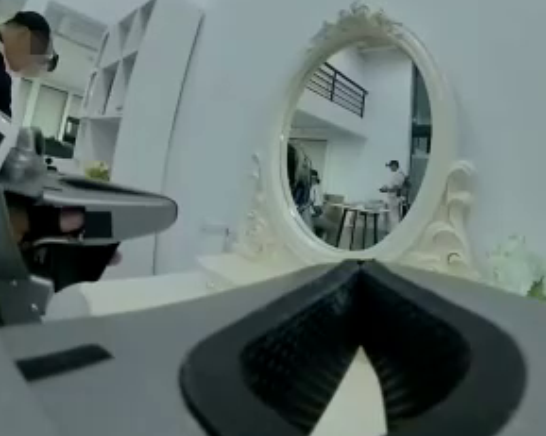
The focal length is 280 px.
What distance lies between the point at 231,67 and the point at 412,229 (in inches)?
36.58

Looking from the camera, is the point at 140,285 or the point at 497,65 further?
the point at 140,285

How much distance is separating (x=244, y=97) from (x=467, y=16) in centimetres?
78.4

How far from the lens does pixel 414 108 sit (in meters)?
0.571

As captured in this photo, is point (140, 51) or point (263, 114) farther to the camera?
point (140, 51)

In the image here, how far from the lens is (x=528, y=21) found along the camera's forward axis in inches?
13.51

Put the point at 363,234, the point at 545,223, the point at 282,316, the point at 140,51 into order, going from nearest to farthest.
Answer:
the point at 282,316
the point at 545,223
the point at 363,234
the point at 140,51

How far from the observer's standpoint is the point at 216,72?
112.5cm

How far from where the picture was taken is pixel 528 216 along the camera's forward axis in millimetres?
418

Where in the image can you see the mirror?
[367,127]

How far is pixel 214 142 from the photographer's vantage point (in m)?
1.104

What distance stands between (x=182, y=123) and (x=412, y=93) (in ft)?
3.468

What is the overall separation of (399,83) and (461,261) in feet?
1.458

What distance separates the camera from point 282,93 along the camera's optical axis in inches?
31.83

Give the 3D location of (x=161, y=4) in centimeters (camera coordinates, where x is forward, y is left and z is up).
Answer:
(112.3, 60.3, 94.4)

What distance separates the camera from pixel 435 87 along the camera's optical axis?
1.611ft

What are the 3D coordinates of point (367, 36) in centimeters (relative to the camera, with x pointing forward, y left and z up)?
(59.9, -22.7, 46.2)

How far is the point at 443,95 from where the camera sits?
0.484 meters
